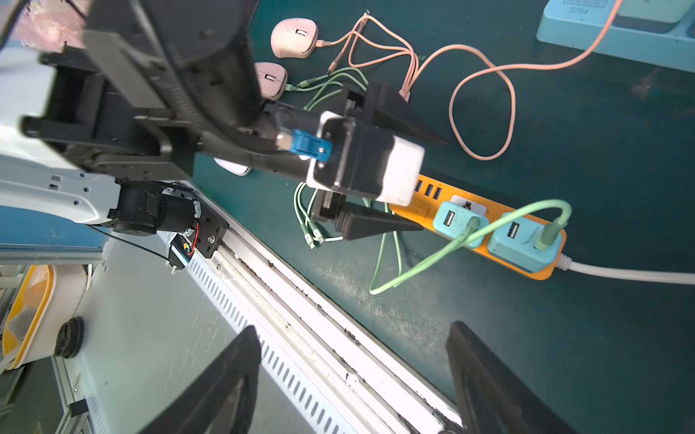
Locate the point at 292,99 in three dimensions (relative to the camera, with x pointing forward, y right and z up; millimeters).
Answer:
(435, -98, 173)

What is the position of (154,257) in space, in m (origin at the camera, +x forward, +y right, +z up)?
(0.529, -0.422, -0.110)

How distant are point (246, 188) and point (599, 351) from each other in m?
0.48

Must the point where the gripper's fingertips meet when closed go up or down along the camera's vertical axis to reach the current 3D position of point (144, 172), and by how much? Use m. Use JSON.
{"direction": "up", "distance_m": 0.073}

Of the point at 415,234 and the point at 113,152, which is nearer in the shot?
the point at 113,152

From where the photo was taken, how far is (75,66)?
14.4 cm

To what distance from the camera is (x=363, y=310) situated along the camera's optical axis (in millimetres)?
304

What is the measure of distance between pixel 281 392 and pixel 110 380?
460mm

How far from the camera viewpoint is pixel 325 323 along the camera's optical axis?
32.3 centimetres

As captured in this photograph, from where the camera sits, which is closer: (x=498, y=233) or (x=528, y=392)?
(x=528, y=392)

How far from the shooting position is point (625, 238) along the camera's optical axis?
0.701 ft

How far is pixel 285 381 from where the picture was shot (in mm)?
328

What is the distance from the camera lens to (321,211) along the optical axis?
0.650 feet

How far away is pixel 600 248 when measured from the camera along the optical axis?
21.9 cm

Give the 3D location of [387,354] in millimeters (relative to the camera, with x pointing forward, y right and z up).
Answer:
(282, 46, -163)

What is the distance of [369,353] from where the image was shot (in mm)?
294

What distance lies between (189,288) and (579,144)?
604 millimetres

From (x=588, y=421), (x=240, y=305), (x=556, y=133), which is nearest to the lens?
(x=588, y=421)

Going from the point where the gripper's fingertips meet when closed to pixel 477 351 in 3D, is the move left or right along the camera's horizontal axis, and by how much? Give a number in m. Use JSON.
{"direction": "right", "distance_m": 0.040}

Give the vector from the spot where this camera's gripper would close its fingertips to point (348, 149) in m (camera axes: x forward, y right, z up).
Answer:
(0.037, 0.000, 0.078)

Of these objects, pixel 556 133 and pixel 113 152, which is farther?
pixel 556 133

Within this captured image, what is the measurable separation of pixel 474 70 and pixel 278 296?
0.39 metres

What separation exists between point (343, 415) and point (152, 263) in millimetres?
494

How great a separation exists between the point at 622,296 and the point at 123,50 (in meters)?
0.38

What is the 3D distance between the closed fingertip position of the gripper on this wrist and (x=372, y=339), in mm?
224

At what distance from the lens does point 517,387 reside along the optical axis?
0.06 meters

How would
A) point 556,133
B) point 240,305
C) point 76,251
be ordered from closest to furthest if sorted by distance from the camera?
point 556,133
point 240,305
point 76,251
